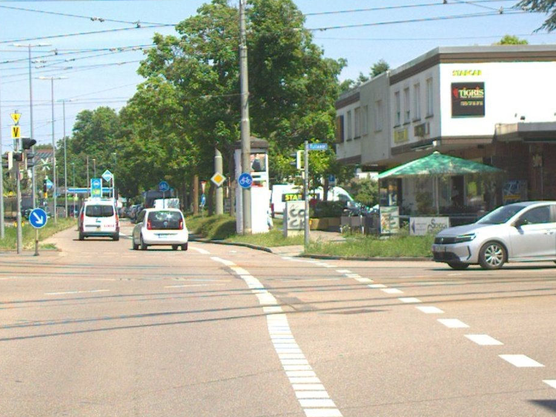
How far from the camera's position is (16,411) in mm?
15156

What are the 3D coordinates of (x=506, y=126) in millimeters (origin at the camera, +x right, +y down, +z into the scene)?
(8403, -2997, 77154)

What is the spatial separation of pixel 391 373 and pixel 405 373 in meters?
0.12

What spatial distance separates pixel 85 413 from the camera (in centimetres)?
1493

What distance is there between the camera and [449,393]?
16.5m

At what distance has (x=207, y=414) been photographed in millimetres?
14825

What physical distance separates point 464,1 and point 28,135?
2726 centimetres

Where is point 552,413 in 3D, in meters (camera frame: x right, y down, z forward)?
(1.93, 1.44, 14.77)

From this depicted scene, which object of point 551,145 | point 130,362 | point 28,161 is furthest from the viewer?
point 551,145

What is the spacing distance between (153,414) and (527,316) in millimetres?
12011

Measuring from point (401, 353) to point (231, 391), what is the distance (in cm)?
430

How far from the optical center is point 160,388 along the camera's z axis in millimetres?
16830

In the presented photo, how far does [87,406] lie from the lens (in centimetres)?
1561

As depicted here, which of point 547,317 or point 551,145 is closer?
point 547,317

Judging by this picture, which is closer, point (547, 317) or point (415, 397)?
point (415, 397)

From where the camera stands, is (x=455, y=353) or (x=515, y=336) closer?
(x=455, y=353)

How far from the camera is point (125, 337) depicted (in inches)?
913

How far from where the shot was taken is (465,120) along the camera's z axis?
253 ft

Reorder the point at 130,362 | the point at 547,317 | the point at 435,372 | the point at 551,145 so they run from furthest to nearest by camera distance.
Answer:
the point at 551,145, the point at 547,317, the point at 130,362, the point at 435,372

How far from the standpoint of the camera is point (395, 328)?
79.6ft

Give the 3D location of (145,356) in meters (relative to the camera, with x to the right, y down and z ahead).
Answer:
(-1.31, 1.45, 20.45)

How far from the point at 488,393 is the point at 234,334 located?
24.6 feet

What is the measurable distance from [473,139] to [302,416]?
207 feet
